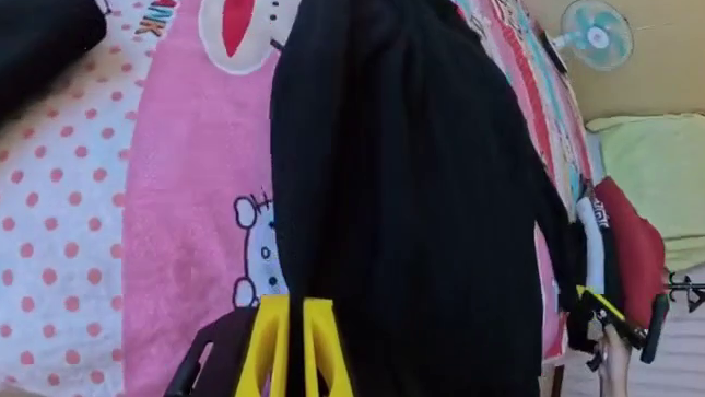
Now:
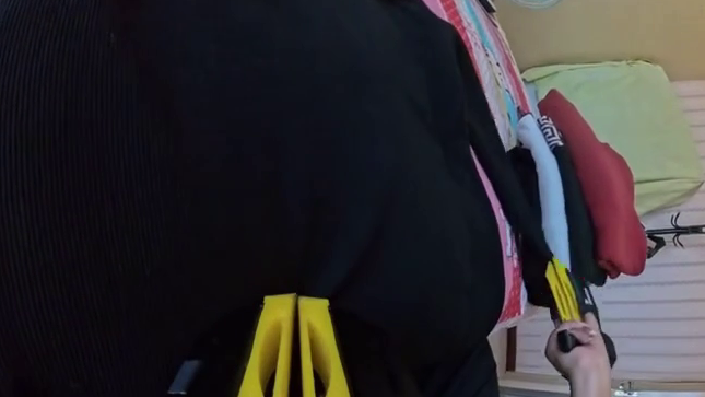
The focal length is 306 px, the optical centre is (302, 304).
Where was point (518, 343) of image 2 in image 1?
[563, 386]
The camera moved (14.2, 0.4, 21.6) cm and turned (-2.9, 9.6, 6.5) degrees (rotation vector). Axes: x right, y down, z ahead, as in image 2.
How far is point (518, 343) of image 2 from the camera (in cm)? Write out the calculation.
Match in image 1: (563, 386)
Lens distortion: too large to triangulate
Depth ~ 239.3 cm
